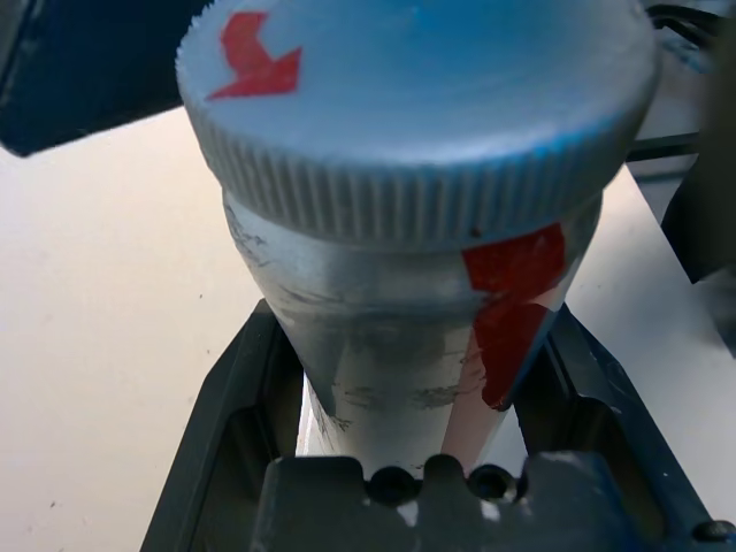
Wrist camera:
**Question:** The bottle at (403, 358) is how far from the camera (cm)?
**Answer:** It's about 7.0 cm away.

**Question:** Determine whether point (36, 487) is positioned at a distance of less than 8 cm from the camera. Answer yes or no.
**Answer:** No.

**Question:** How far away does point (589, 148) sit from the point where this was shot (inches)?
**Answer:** I'd say 1.8 in.

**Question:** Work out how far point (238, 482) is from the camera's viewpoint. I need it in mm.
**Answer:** It's roughly 78 mm from the lens.

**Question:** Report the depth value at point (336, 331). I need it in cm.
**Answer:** The depth is 6.8 cm.

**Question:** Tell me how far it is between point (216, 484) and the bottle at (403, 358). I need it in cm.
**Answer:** roughly 3.5 cm

